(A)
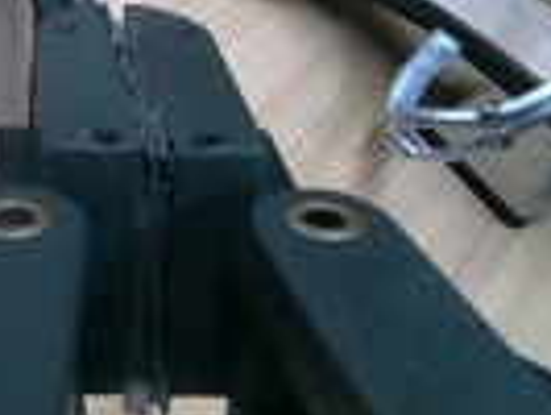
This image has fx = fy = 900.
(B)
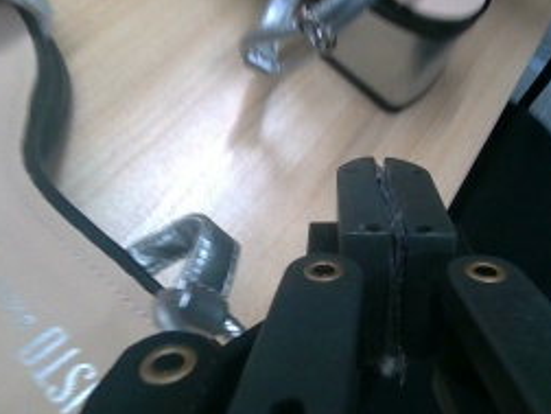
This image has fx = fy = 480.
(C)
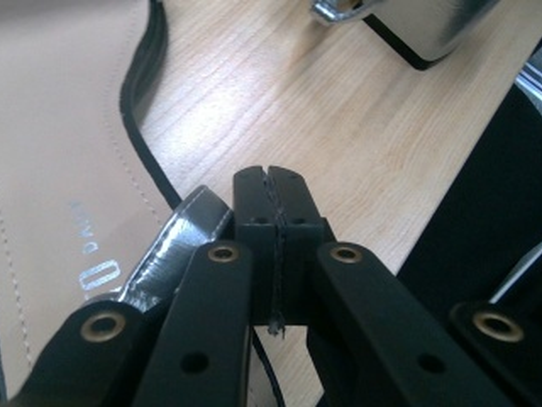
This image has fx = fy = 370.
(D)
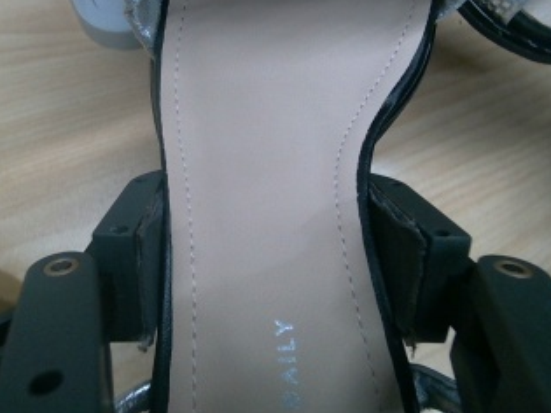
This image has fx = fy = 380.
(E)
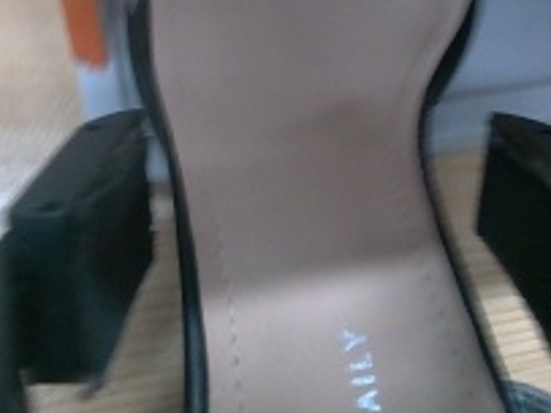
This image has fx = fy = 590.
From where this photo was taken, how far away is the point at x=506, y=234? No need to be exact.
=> 9 cm.
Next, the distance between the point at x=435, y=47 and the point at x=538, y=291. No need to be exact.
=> 5 cm.
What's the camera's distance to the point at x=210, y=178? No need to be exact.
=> 10 cm.
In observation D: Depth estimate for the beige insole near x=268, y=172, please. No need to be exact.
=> 9 cm.
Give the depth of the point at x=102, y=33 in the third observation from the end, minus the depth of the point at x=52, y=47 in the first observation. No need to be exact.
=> 3 cm.
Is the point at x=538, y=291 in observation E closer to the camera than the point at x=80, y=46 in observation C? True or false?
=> True.
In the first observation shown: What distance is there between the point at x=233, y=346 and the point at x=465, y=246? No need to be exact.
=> 25 cm.
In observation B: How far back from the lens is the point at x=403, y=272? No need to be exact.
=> 8 cm.
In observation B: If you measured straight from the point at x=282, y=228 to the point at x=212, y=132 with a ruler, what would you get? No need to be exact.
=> 5 cm.
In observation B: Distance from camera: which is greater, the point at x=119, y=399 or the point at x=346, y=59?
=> The point at x=346, y=59.
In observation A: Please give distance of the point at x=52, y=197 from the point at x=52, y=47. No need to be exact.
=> 3 cm.
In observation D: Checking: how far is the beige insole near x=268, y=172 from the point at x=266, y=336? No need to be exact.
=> 4 cm.
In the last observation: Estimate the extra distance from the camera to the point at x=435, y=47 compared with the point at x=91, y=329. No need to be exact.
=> 3 cm.
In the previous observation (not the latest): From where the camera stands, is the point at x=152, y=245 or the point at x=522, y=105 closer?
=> The point at x=152, y=245.
